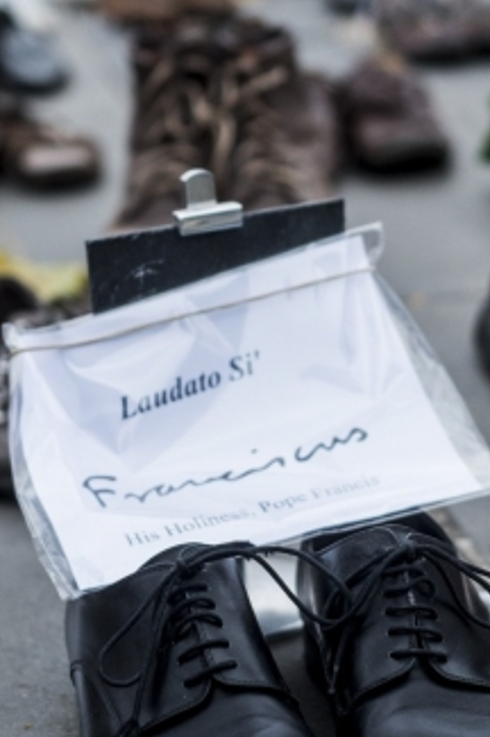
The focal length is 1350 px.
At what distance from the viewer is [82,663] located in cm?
173

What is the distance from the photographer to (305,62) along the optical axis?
5.11 meters

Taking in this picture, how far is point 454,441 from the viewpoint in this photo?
6.26 feet

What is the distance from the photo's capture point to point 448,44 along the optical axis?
15.9 feet

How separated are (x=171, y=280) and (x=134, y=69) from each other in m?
1.46

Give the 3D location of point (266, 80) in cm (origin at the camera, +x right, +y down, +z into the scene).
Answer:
(5, -71, 332)

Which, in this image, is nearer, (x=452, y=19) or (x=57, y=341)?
(x=57, y=341)

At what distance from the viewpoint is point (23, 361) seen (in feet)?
6.19

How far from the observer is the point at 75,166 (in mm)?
3916

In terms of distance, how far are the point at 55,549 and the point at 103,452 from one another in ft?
0.59

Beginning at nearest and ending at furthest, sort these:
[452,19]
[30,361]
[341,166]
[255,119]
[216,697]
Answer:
[216,697] → [30,361] → [255,119] → [341,166] → [452,19]

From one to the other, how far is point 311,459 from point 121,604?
0.35 metres

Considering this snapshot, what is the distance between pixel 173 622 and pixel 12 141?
267 centimetres

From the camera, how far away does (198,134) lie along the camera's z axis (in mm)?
3171

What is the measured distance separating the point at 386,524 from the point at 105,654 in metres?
0.41

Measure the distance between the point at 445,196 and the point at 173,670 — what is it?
242cm

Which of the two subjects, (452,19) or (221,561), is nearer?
(221,561)

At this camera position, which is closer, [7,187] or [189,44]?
[189,44]

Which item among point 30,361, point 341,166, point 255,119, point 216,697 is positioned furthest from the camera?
point 341,166

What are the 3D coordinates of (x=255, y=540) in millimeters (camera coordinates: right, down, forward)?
(13, 226, 1769)

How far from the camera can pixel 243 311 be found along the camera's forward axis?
1.96m

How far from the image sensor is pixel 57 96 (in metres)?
4.87

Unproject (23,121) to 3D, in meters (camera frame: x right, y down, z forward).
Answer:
(-0.69, -0.77, 4.23)
